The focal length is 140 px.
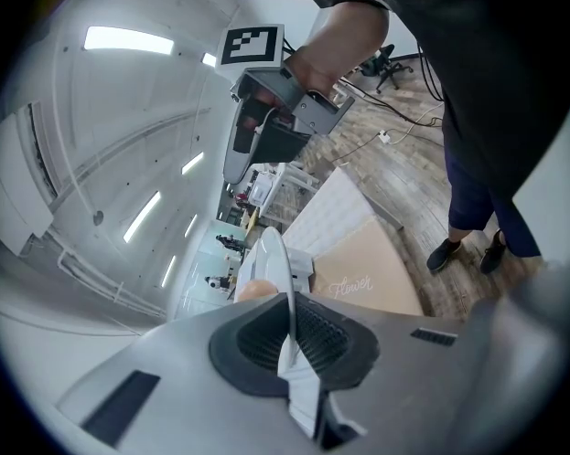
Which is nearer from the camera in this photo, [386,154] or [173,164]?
[386,154]

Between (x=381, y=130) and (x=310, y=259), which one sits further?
(x=381, y=130)

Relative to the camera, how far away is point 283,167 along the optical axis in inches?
68.06

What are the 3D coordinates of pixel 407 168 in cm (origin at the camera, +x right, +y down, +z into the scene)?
(104.0, -50.3, 88.8)

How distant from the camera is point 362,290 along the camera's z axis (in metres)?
0.317

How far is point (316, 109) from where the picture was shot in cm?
12.6

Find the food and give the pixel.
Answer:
(256, 290)

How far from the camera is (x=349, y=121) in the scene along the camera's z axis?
1.909 metres

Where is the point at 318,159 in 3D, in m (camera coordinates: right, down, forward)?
(0.681, -1.379, 2.578)

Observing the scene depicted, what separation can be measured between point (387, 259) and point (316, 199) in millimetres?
486

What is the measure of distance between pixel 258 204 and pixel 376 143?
1.787m

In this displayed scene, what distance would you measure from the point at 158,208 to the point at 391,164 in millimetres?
5483

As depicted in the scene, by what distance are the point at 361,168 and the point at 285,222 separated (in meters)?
1.362

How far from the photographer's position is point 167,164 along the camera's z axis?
115.89 inches

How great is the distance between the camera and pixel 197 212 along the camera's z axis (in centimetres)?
523.4

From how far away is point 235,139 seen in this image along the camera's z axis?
13.8cm

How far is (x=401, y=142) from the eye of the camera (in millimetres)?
971
